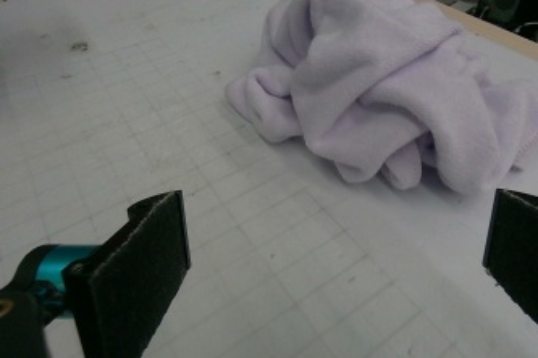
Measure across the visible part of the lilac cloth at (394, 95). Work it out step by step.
Physical size ≈ 20.2 cm
Endpoints: (264, 29), (517, 158)
Size in pixels = √((517 - 264)² + (158 - 29)²) = 284 px
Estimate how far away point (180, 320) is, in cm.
16.9
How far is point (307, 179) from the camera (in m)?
0.226
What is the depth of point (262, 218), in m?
0.207
